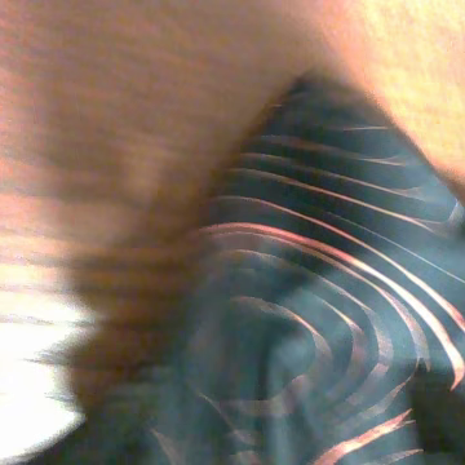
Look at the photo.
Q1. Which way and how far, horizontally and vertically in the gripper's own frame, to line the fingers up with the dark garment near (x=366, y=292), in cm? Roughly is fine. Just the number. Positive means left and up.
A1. (-3, -2)

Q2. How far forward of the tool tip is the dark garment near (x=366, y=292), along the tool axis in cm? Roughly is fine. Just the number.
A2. 7

